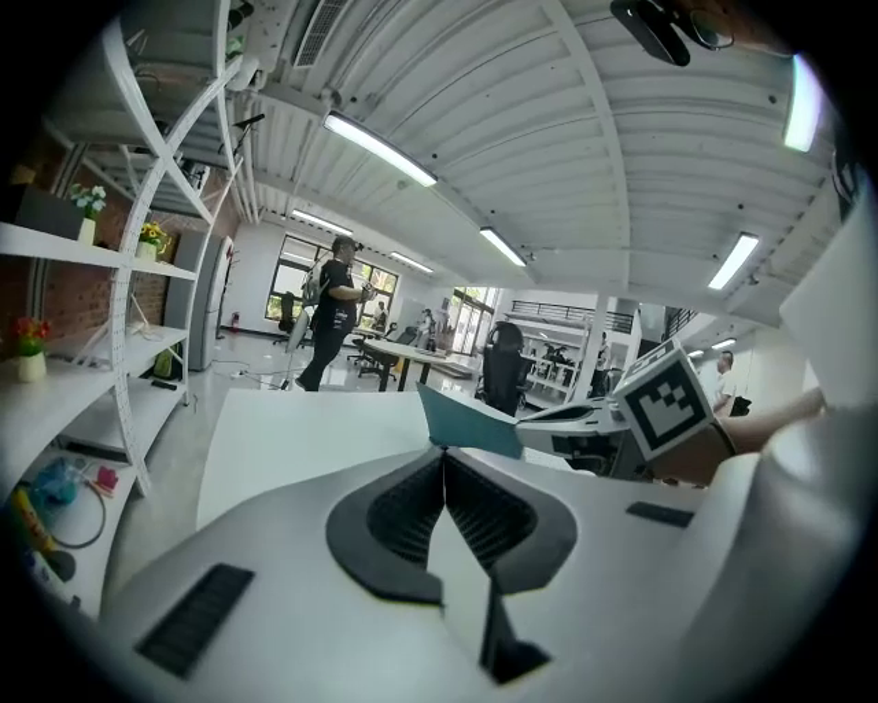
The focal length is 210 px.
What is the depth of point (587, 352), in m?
3.556
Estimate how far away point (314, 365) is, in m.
1.783
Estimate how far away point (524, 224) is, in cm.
265.7
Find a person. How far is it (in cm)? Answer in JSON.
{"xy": [331, 309], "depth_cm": 163.8}
